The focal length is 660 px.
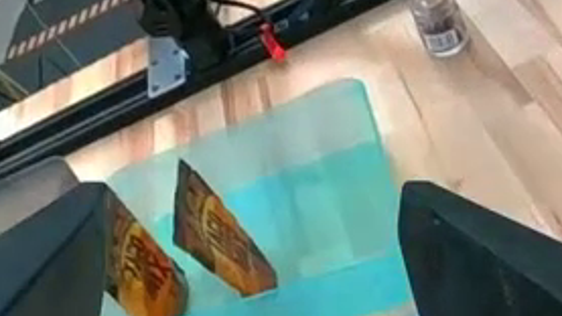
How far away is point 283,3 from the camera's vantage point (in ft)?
2.556

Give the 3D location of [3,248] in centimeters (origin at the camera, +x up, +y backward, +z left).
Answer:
(-1.1, -7.7, 3.4)

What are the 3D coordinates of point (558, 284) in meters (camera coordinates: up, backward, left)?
(-0.013, -0.076, -0.029)

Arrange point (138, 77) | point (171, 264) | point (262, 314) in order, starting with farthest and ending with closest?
point (138, 77)
point (171, 264)
point (262, 314)

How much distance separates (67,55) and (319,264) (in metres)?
2.615

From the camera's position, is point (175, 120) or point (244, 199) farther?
point (175, 120)

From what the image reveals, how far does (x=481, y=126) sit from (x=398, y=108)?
80mm

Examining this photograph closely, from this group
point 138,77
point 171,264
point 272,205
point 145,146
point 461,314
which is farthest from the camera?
point 138,77

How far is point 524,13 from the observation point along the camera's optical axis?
62.7cm

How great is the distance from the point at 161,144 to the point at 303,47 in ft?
0.630

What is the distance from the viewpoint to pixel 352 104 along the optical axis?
0.574 metres

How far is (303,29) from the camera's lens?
731 millimetres

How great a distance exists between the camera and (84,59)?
2801 millimetres

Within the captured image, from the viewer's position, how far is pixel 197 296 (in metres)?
0.564

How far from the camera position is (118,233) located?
501 millimetres

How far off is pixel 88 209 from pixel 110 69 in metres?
0.832

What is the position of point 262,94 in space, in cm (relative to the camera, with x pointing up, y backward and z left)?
(7.0, -71.0, 2.2)

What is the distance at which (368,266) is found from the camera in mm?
442

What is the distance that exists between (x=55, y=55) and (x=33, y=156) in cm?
232.1

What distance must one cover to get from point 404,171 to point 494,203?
7.9cm

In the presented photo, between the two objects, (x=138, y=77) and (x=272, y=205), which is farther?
(x=138, y=77)

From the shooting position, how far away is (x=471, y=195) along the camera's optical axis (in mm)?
520

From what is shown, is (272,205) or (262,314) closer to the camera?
(262,314)
